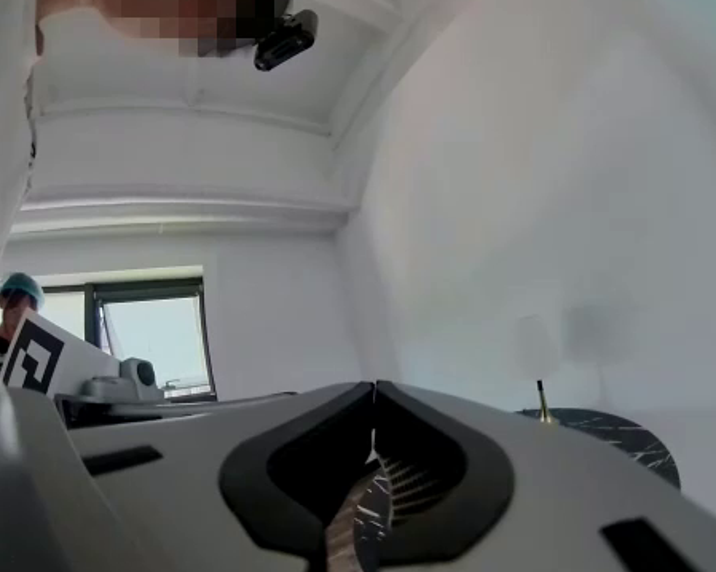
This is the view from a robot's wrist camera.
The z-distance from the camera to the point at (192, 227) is 1.42 m.
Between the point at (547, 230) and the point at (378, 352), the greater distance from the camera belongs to the point at (378, 352).
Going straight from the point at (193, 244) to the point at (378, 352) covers 1.49 m.
